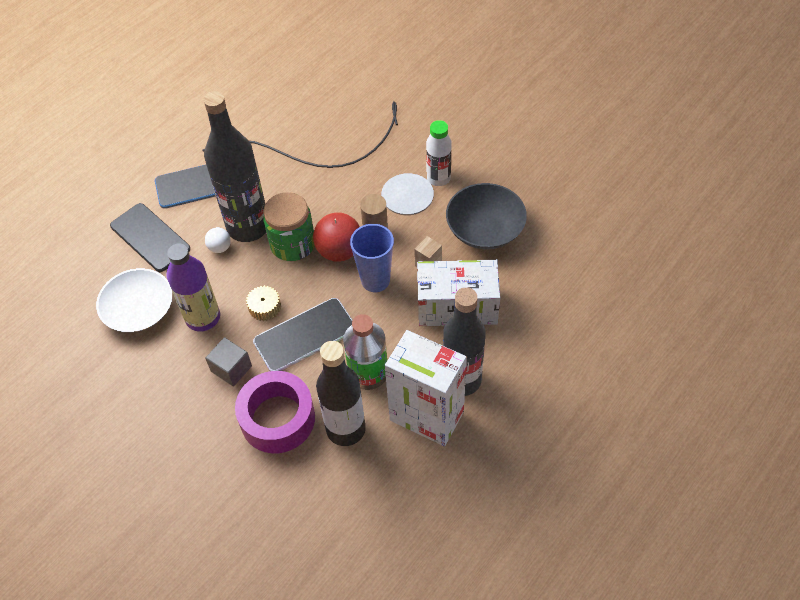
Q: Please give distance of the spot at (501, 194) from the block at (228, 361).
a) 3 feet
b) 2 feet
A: b
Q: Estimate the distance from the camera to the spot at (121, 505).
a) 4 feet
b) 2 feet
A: a
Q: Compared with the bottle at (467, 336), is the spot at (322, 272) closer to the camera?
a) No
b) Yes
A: a
